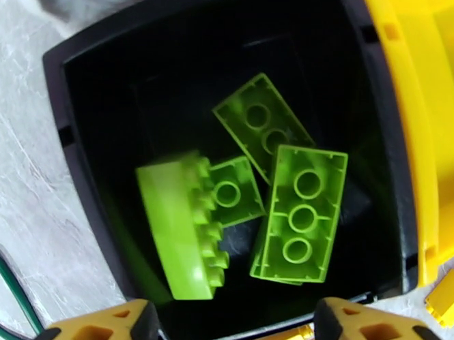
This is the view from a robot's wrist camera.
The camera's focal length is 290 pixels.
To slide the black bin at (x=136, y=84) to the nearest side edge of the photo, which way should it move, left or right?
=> left
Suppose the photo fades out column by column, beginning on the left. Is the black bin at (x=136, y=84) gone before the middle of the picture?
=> yes
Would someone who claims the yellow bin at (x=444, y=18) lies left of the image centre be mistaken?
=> yes
